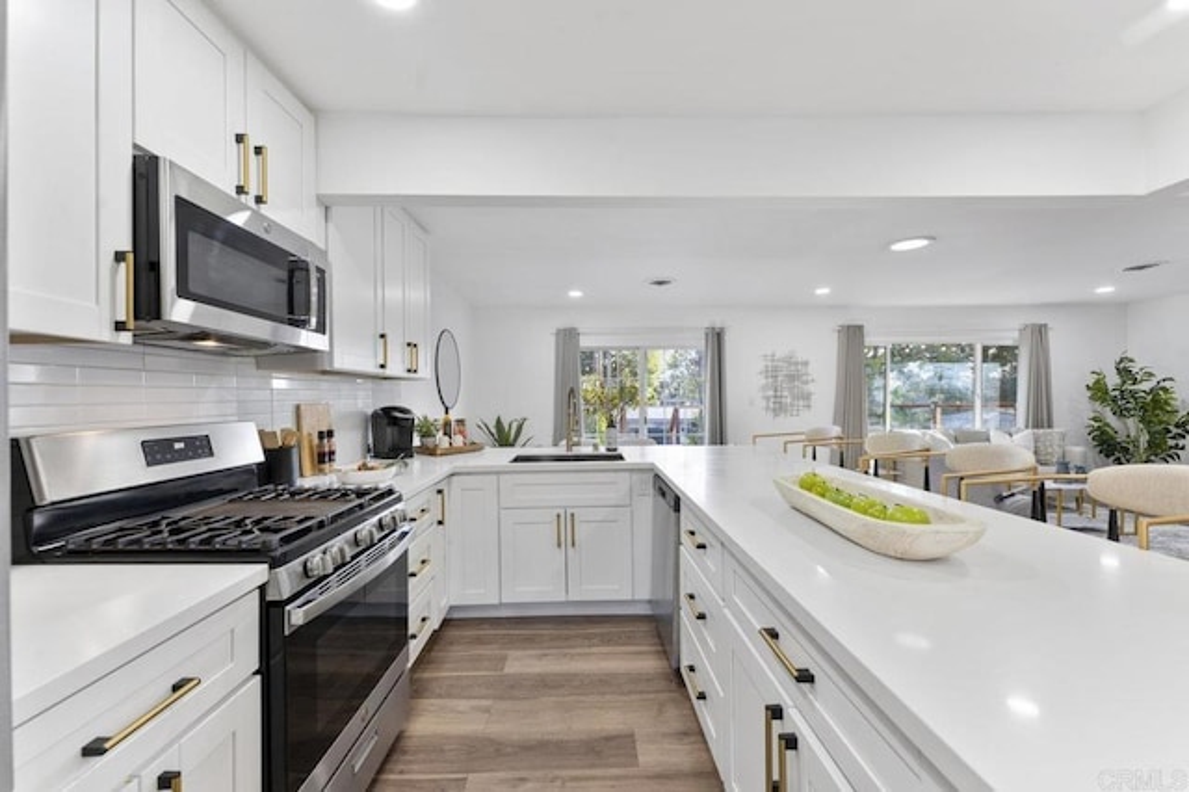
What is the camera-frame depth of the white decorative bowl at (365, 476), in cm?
221.5
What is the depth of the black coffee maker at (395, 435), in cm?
319.5
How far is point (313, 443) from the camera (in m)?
2.463
